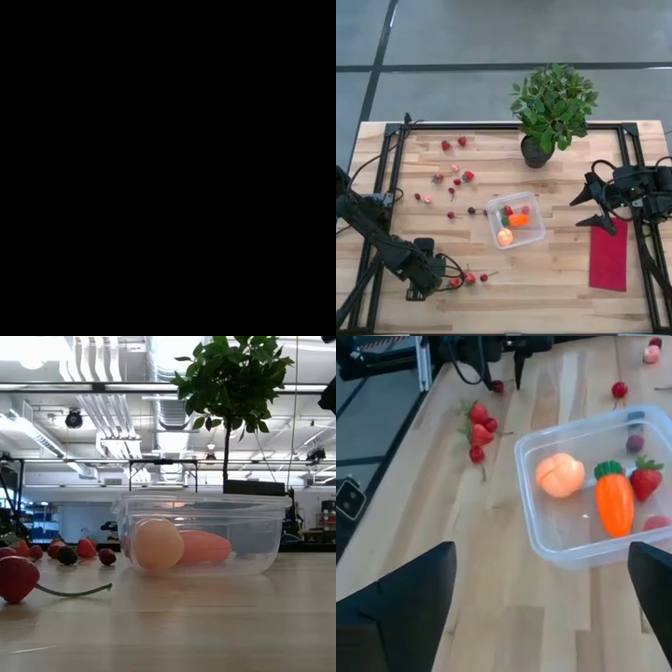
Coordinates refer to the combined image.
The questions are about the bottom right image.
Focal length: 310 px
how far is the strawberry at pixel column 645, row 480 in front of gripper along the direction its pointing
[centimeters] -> 21.7 centimeters.
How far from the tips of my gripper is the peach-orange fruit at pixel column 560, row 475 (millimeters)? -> 236 millimeters.
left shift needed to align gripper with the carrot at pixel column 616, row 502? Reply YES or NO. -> NO.
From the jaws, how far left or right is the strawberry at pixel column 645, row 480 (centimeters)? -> Right by 12.1 centimeters.
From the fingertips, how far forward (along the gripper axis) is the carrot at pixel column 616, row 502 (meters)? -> 0.193 meters.
